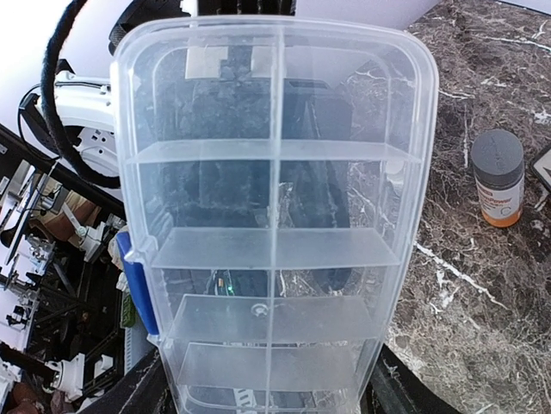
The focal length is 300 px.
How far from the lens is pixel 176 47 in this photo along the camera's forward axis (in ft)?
0.161

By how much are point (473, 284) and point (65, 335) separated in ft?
9.920

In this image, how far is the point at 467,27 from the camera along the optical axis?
1.359ft

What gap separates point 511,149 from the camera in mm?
192

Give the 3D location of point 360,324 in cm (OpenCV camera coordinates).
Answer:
(2.5, 3.1, 7.3)

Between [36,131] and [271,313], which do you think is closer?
[271,313]

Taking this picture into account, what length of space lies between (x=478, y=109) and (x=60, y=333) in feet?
10.849

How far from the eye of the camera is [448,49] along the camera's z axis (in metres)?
0.428

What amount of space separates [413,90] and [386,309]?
5.4 cm

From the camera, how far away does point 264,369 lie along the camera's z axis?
78 millimetres

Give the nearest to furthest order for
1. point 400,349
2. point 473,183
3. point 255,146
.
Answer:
point 255,146 → point 400,349 → point 473,183

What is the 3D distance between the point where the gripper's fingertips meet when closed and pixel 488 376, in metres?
0.263

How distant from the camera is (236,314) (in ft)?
0.247

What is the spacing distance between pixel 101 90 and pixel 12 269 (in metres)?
3.288

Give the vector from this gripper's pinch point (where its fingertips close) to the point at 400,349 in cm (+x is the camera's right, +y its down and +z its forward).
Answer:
(14.6, 10.4, 18.3)

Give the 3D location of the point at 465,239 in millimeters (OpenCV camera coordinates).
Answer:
(227, 36, 286)

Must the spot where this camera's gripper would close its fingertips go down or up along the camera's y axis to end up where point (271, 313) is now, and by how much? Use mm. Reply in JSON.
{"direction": "up", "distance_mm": 24}

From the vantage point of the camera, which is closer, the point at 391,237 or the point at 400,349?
the point at 391,237

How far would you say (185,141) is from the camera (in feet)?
0.199

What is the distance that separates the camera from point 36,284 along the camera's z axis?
93.38 inches

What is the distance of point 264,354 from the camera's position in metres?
0.079

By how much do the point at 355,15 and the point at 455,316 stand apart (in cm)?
62.7

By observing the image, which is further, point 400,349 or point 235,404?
point 400,349

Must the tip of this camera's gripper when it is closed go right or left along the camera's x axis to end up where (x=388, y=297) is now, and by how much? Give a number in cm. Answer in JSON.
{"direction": "right", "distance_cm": 3.1}

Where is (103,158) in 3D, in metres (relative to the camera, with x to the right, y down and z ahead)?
(-0.241, -0.073, 0.386)

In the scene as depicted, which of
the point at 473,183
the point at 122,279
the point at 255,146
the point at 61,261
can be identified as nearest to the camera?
the point at 255,146

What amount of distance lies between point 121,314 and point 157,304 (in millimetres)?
806
